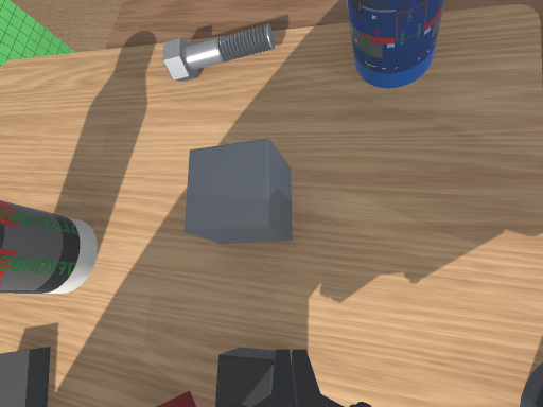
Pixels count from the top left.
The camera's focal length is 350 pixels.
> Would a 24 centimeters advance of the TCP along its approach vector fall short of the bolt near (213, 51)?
nope
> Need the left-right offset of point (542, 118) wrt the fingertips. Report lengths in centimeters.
It comes to 13.0 centimeters right.
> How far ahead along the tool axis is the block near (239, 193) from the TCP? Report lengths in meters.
Roughly 0.029 meters.
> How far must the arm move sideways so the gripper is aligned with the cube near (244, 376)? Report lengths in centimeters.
2.1 centimeters left, more or less.
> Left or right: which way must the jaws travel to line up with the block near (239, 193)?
For the block near (239, 193), it's left.
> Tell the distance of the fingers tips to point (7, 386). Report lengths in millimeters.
193 millimeters.
